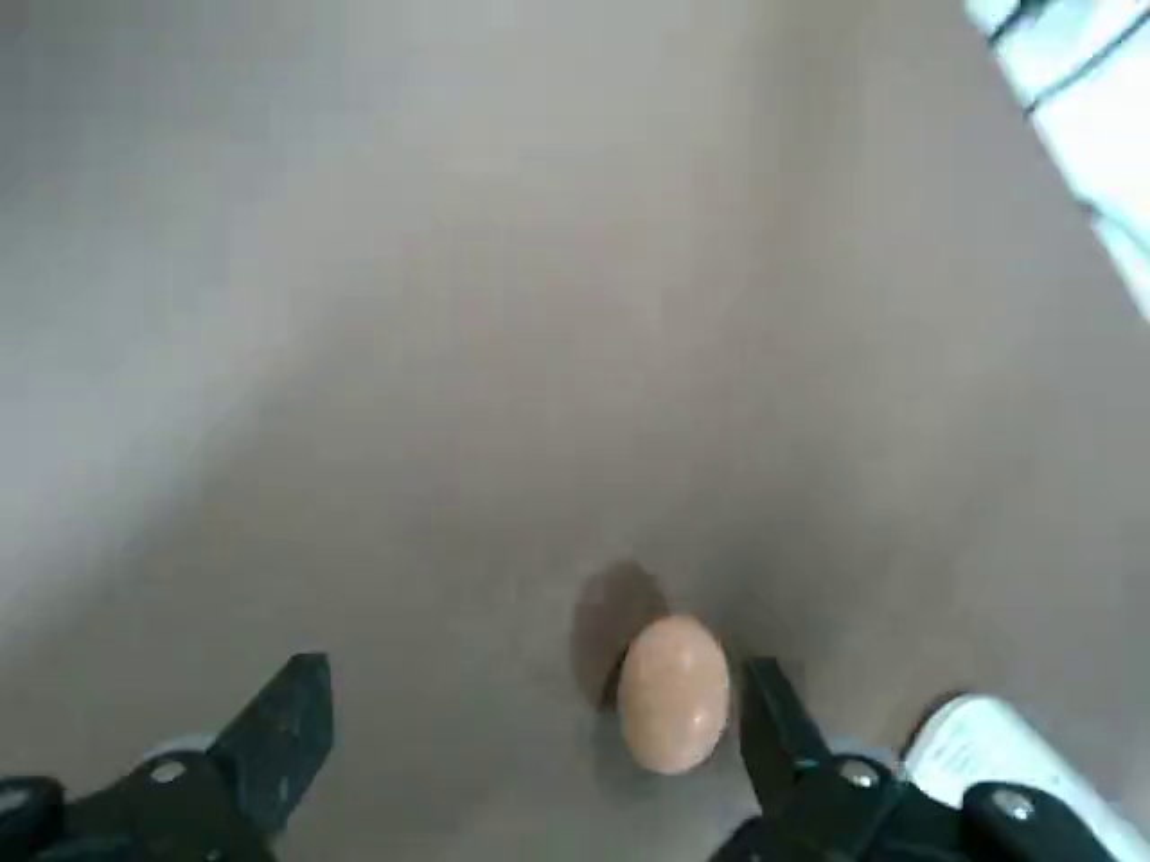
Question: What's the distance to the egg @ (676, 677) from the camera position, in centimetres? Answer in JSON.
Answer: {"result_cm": 24.6}

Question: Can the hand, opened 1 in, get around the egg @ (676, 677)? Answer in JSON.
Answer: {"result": false}

